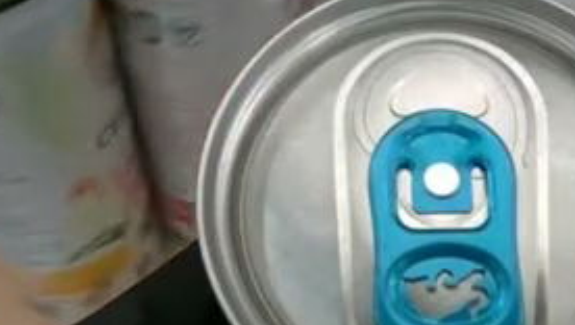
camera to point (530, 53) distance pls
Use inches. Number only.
2.9
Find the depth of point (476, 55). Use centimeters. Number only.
7.5
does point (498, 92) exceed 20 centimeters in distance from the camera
No.
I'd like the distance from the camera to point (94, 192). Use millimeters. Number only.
203
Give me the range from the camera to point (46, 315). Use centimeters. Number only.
25.6
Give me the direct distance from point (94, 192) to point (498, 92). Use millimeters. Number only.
152
